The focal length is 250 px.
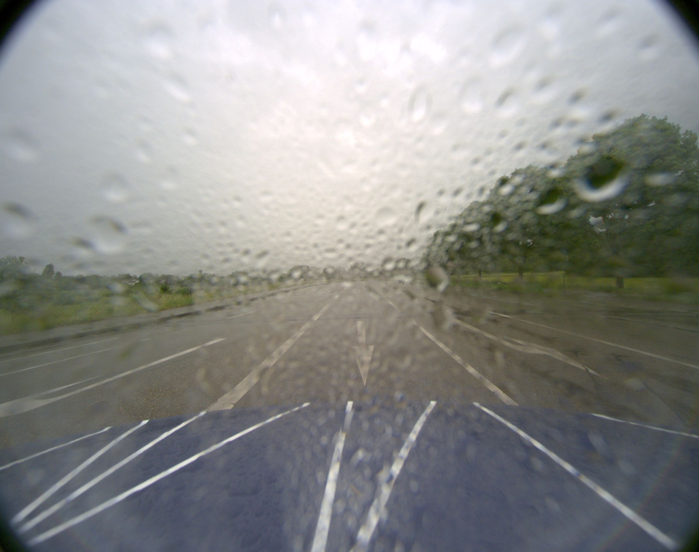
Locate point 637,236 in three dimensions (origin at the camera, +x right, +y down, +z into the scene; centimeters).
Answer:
(1988, -291, 1701)

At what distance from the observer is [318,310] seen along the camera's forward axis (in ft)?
40.4

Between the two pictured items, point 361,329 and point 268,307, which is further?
point 268,307

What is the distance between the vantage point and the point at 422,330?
23.6ft

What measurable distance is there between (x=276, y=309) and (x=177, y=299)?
21.3 ft

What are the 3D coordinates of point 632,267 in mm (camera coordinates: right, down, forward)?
(49139, -1958, 42853)

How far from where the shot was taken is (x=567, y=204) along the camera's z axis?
1654cm

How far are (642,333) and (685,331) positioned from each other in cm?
138

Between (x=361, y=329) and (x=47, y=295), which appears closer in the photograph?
(x=361, y=329)

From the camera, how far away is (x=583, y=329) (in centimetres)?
681

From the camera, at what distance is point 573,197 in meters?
15.9

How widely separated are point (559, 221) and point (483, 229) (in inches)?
348

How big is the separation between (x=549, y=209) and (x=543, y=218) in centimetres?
86

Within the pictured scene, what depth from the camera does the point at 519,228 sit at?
22.9m

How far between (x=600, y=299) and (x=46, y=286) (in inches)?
2140

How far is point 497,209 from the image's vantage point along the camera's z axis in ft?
81.0

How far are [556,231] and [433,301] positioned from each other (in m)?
16.1

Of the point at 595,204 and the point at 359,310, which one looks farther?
the point at 595,204

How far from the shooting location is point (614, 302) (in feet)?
41.2

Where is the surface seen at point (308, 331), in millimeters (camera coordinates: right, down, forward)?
(-1289, 1630, 7558)

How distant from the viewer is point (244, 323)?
31.6ft

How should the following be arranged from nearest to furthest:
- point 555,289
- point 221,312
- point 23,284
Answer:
point 221,312, point 555,289, point 23,284

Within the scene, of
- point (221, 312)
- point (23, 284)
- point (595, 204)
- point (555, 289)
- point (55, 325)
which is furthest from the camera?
point (23, 284)
